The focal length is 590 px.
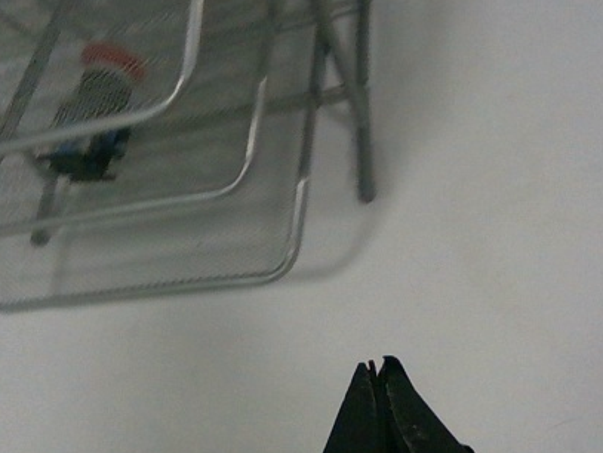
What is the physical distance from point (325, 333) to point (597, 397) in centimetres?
14.8

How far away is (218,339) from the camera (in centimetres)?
37.8

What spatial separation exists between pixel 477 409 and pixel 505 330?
45 millimetres

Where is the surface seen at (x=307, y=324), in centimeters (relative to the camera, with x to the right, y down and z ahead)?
(0.4, 6.0, 35.9)

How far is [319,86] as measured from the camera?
378 millimetres

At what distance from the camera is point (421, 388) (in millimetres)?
312

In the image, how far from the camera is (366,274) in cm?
36.2

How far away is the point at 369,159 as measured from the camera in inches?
15.43

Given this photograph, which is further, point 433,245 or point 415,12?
point 415,12

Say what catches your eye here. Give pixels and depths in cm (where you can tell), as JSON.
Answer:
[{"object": "button", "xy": [95, 116]}, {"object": "rack", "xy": [246, 162], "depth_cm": 28.9}]

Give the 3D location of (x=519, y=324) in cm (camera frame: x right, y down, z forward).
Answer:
(11.5, 5.2, 31.0)

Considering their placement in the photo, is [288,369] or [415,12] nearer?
[288,369]

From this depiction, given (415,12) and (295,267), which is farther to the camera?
(415,12)

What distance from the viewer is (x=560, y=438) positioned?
0.274 meters

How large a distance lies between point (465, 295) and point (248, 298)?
0.139m

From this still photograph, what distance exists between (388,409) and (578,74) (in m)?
0.363

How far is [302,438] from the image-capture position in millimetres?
321

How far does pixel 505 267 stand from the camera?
331mm
